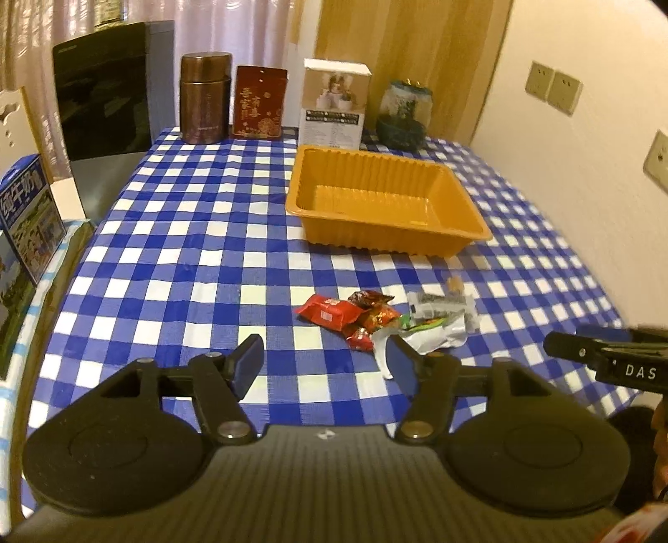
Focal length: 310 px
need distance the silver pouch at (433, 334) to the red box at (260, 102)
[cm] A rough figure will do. I get 55 cm.
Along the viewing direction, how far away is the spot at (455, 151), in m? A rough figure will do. The camera is 0.78 m from the spot at (455, 151).
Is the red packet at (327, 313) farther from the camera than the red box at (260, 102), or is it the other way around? The more distant is the red box.
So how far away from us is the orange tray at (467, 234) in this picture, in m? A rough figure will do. Its depth is about 0.37 m.
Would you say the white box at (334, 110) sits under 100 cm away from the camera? Yes.
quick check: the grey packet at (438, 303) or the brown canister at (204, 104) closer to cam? the grey packet
